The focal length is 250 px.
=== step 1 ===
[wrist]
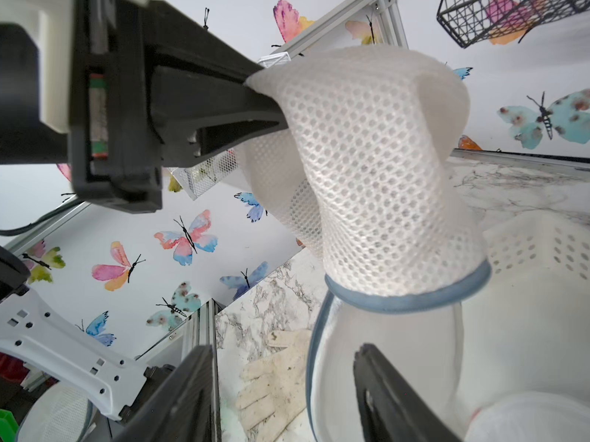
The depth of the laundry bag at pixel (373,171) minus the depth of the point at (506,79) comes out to -15.8 inches.
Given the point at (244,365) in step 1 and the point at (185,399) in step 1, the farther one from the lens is the point at (244,365) in step 1.
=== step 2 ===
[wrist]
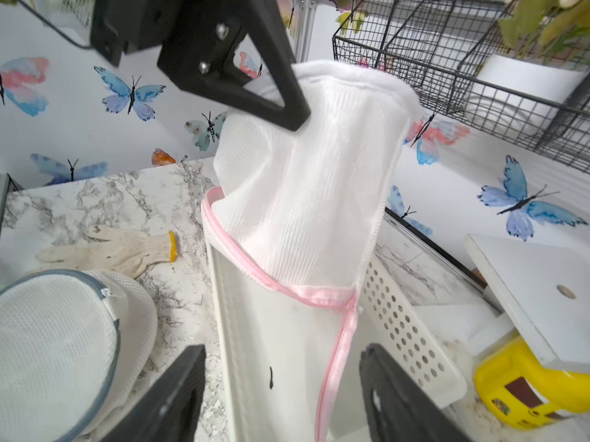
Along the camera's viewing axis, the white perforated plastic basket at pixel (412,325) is 13.3 inches out.
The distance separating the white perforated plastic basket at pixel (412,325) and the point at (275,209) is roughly 10.8 inches.
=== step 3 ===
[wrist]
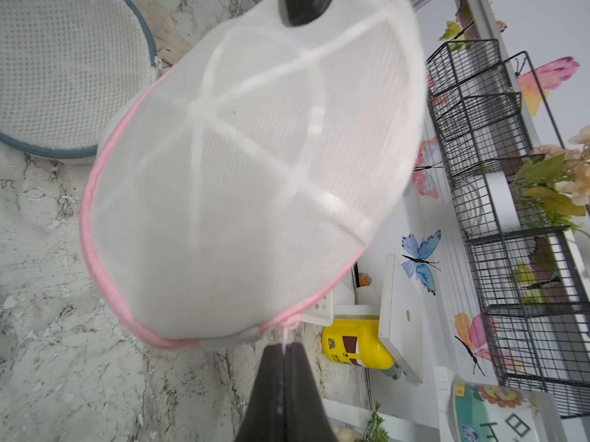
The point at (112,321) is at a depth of 9.7 inches.
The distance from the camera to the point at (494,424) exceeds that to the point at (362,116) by 7.5 inches.
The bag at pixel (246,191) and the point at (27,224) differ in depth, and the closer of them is the bag at pixel (246,191).
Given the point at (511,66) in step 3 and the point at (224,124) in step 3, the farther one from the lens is the point at (511,66) in step 3.
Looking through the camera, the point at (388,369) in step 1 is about 3.3 inches away.
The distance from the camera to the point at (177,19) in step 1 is 3.3 inches.
